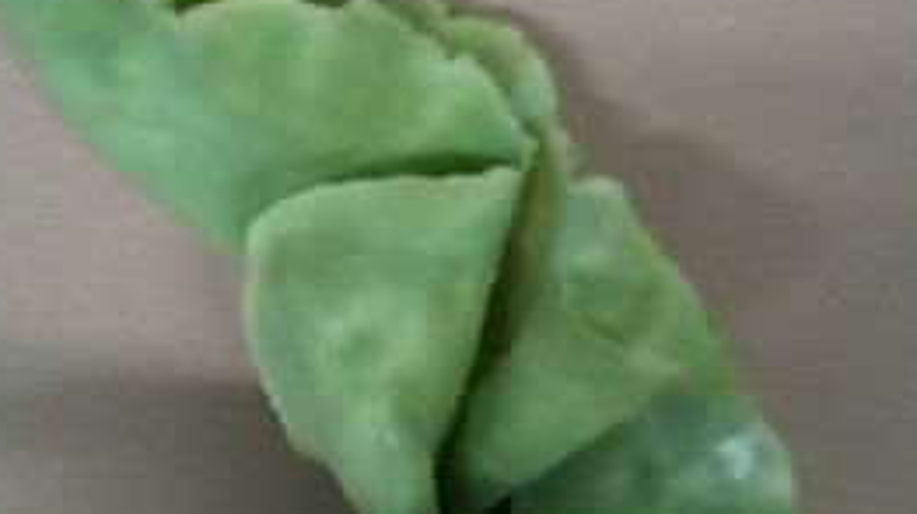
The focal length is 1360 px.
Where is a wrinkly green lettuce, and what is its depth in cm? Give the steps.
Location: (477, 337)
Edges: (248, 333), (554, 111)
Apparent size = sqrt((554 - 248)**2 + (333 - 111)**2) = 378 px
Real size ~ 3.9 cm
Distance from the camera = focal length * real size / apparent size = 1360 * 3.9 / 378 = 14.0 cm
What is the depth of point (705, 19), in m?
0.146
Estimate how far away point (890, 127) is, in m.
0.150
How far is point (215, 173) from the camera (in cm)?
13.9
